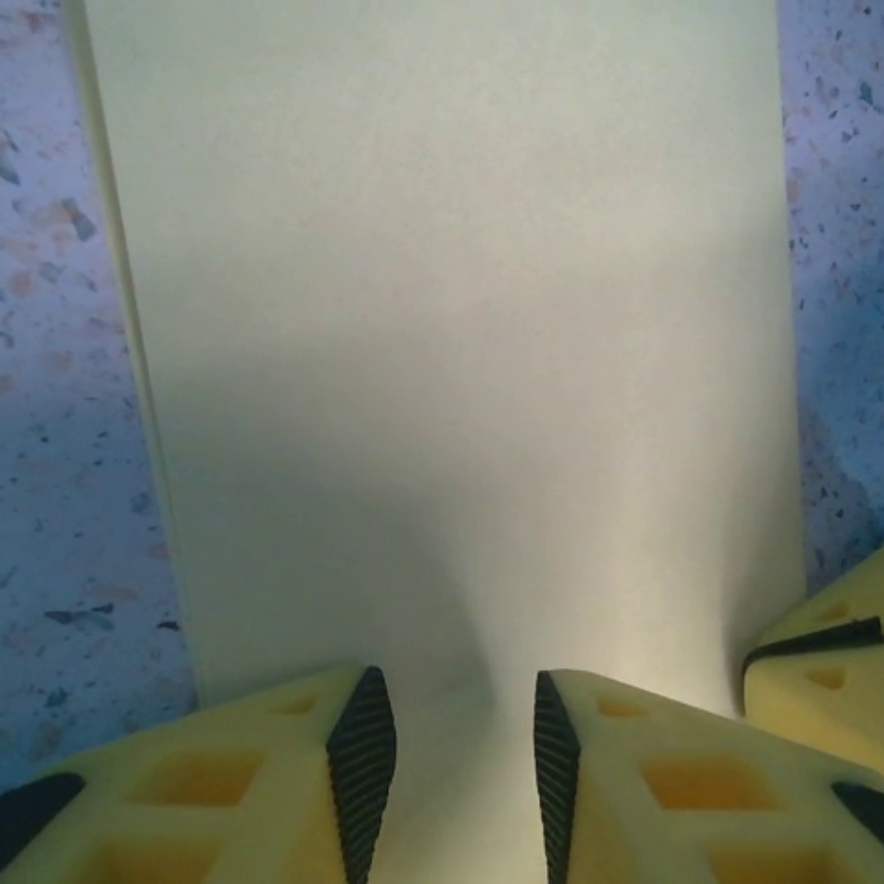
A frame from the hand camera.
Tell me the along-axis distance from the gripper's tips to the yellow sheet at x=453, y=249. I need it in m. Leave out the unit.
0.030
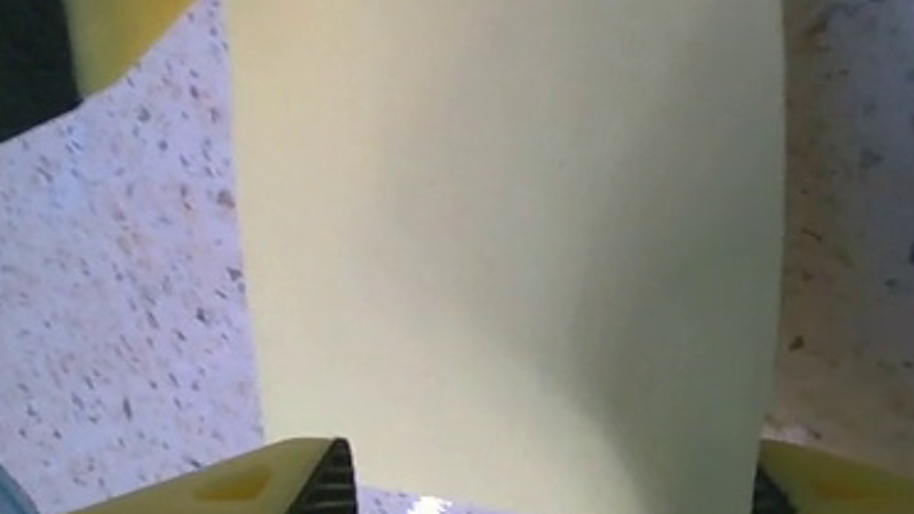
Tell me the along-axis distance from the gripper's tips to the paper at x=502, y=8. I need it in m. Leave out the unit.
0.043
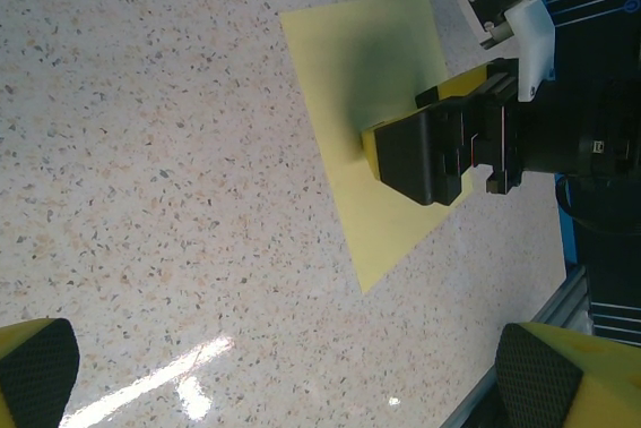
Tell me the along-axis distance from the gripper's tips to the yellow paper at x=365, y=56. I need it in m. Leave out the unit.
0.269
